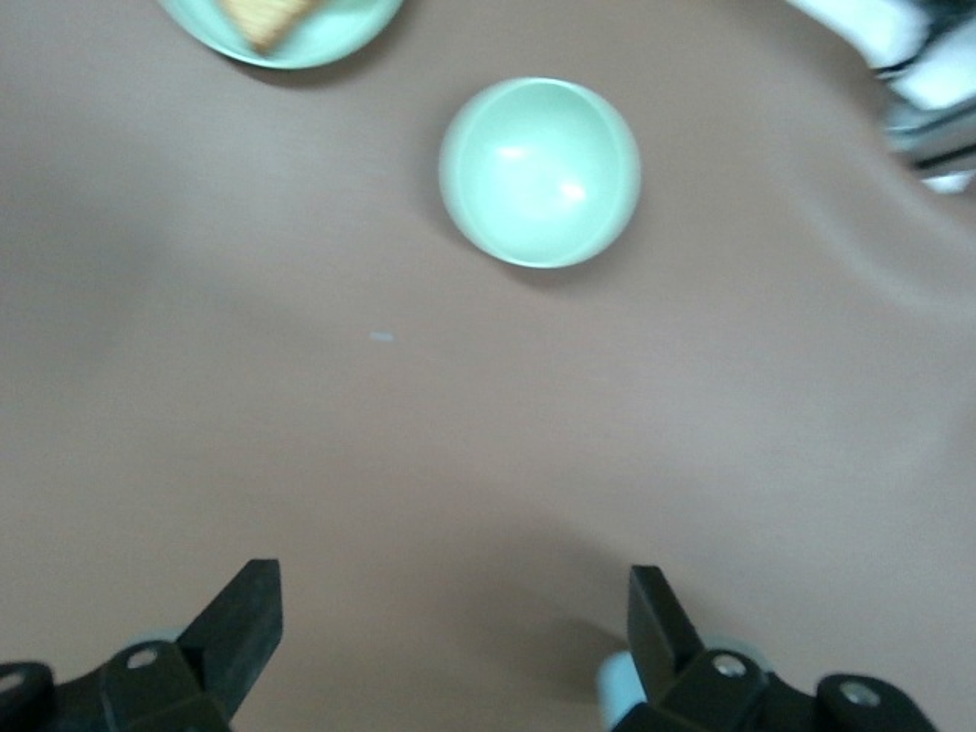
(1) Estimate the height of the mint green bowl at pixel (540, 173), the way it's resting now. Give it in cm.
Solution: Roughly 5.0 centimeters.
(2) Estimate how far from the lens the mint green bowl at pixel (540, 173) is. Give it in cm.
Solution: Roughly 46.5 centimeters.
